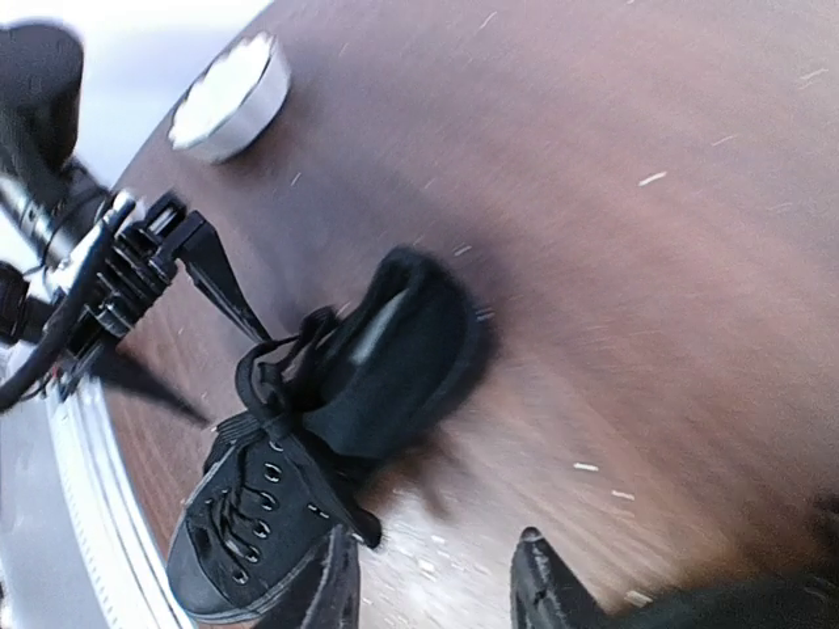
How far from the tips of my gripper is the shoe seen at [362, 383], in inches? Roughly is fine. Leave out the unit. 4
